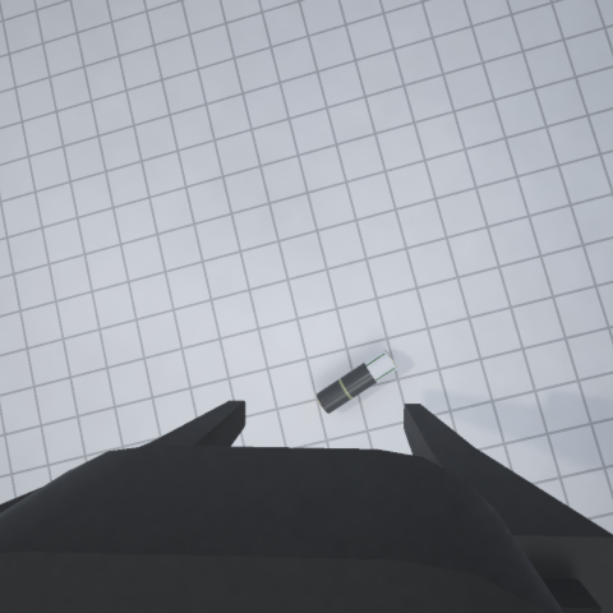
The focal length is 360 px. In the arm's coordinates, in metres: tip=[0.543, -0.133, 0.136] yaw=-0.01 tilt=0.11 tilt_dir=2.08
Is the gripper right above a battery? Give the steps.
Battery: pixel (356, 382)
Where the gripper would land: (340, 385)
Offset right in the image ≈ 0.010 m
Offset up in the image ≈ 0.002 m
Image right, in the arm's axes = (cos(yaw), sin(yaw)) = (cos(-0.01), sin(-0.01)) = (1.000, -0.010)
Image up, in the arm's axes = (-sin(yaw), cos(yaw)) = (0.010, 1.000)
Move = offset right × image right + offset up × image up = 0.010 × (1.000, -0.010) + 0.002 × (0.010, 1.000) = (0.010, 0.002) m
New position = tip + move = (0.543, -0.133) + (0.010, 0.002) = (0.553, -0.131) m
Length of the move = √(0.010² + 0.002²) = 0.010 m
Lined up (within 0.02 m)? 0.010 < 0.02, so yes
